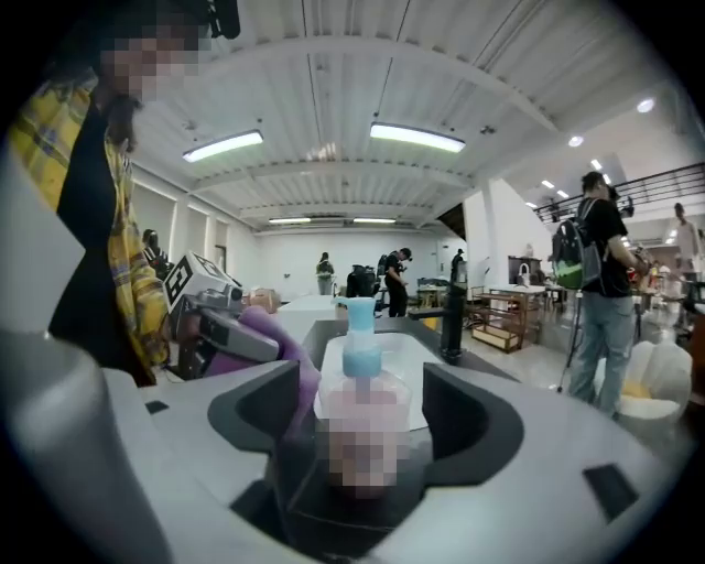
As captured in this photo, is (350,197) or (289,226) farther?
(289,226)

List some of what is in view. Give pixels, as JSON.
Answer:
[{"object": "dispenser", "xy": [360, 402]}]

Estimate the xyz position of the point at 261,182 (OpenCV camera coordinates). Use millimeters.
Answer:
(-1941, -2054, 2829)

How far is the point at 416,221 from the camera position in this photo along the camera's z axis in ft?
15.415

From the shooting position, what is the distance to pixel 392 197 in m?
3.910

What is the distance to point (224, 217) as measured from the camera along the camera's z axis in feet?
12.310

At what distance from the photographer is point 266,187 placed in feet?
10.101

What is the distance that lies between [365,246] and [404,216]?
1.468 meters

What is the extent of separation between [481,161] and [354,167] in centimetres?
224.2

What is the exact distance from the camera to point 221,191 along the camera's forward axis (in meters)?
2.843

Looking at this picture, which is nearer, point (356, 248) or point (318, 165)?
point (318, 165)

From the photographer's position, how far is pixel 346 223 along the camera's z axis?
4.722 meters

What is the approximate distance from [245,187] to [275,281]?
2.731 metres

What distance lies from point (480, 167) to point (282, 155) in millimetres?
3456

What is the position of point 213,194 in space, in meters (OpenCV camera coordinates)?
(-3.306, -2.038, 2.860)

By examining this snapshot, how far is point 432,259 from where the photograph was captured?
15.892 feet

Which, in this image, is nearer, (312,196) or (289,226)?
(312,196)

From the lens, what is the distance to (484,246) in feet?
10.215
